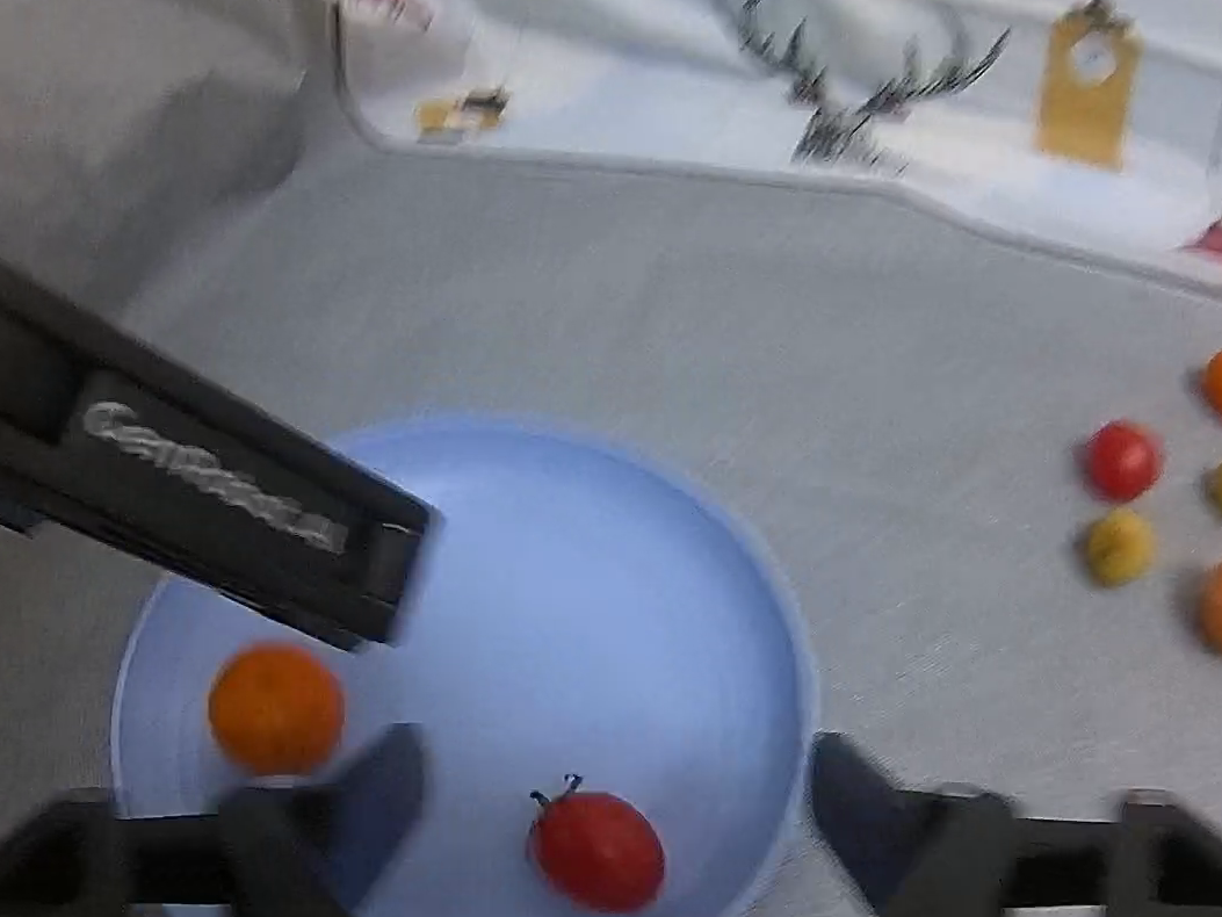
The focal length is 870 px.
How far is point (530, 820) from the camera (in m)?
0.219
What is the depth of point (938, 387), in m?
0.337
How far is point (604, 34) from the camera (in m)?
0.499
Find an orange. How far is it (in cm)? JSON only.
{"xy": [274, 706], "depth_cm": 21.2}
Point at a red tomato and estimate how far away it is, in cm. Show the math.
Pixel: (598, 851)
Edges: (533, 820), (664, 884)
Size in pixels = √((664 − 533)² + (884 − 820)²) = 146 px
Actual size ≈ 3.5 cm
Depth = focal length × actual size ÷ size in pixels = 870 × 3.5 ÷ 146 = 20.9 cm
